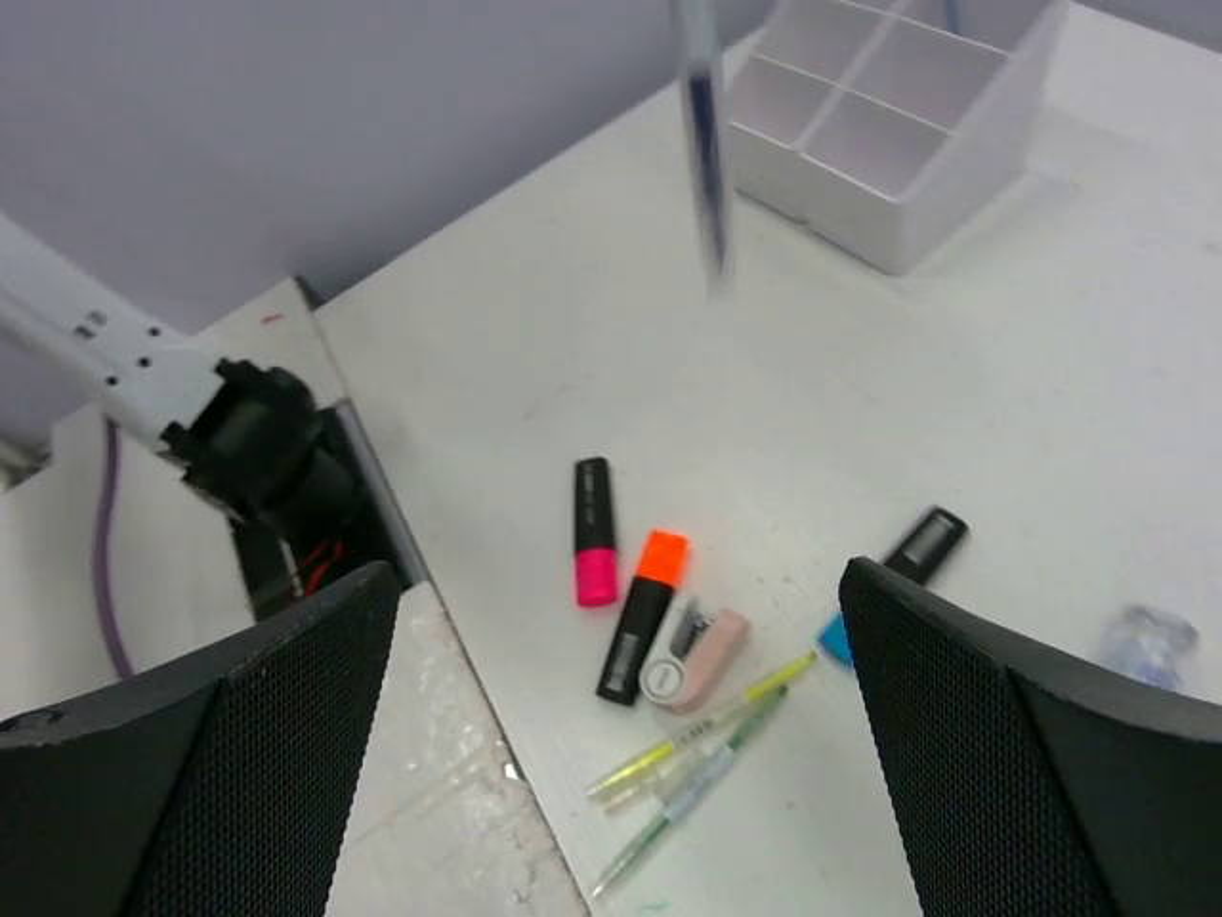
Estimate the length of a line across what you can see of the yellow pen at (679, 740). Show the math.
Real span: about 14.5 cm
Endpoints: (590, 797), (816, 654)
Span in the image = sqrt((816 - 590)^2 + (797 - 654)^2) = 267 px
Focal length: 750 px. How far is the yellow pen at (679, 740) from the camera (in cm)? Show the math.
Distance = focal length * real span / span in the image = 750 * 14.5 / 267 = 40.7 cm
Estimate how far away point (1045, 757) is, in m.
0.076
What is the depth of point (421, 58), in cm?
64.8
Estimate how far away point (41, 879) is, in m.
0.061
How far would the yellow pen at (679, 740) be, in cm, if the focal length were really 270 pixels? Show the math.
Distance = focal length * real span / span in the image = 270 * 14.5 / 267 = 14.7 cm
